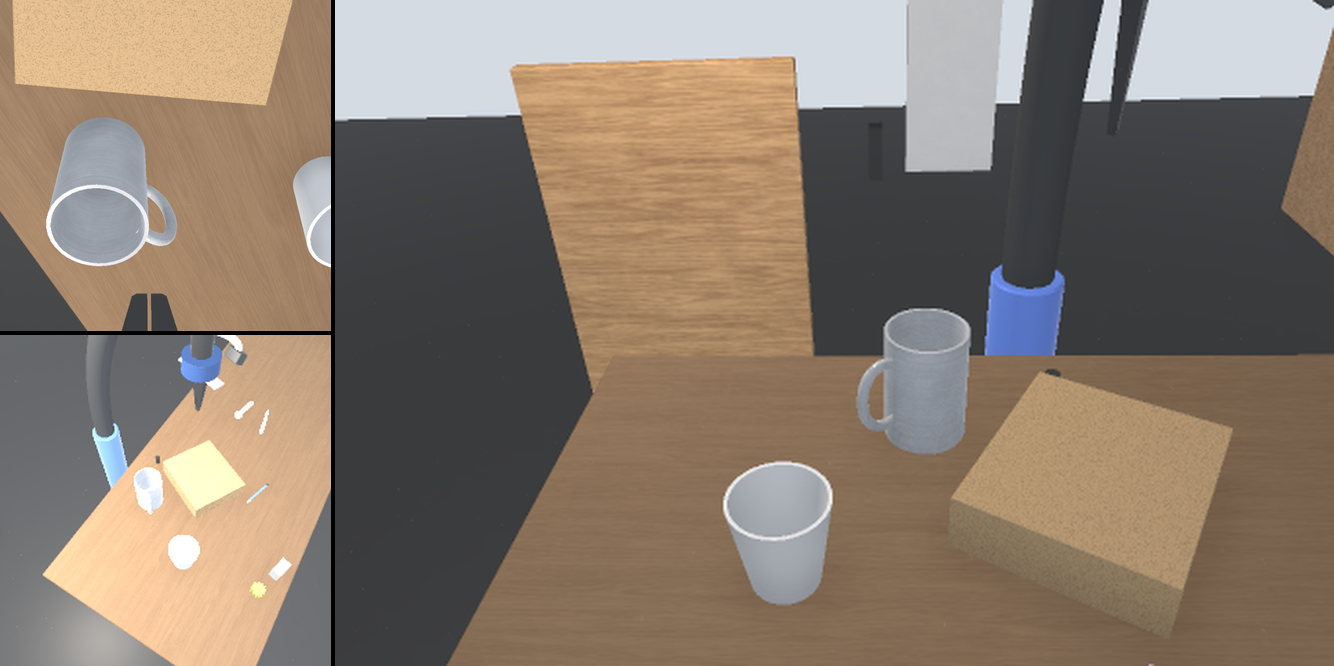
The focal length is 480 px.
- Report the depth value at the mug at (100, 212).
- 0.432 m
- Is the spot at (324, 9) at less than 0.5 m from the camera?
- yes
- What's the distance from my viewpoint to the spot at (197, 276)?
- 0.540 m
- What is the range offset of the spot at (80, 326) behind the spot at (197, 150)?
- 1.432 m
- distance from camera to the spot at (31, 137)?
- 0.439 m
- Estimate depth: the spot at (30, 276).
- 1.739 m
